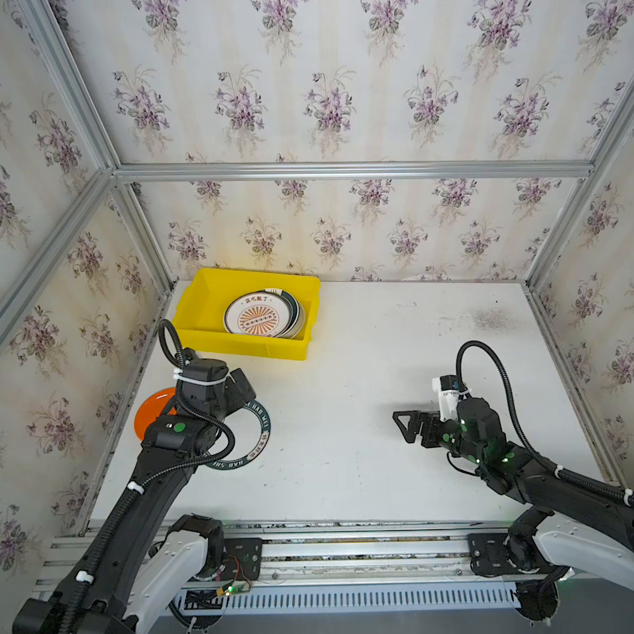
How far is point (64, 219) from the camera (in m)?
0.80
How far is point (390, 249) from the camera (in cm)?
121.1
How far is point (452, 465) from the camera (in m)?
0.76
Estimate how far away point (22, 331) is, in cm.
71.2
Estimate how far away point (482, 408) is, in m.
0.67
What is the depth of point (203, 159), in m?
1.02
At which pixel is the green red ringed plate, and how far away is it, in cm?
(295, 324), 106.7 cm
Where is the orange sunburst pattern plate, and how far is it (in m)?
(260, 314), 1.080 m
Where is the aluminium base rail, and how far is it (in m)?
(385, 547), 0.768 m
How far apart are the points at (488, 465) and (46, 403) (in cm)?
85.0
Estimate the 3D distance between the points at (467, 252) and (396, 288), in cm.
25.1
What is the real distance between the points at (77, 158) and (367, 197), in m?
0.70
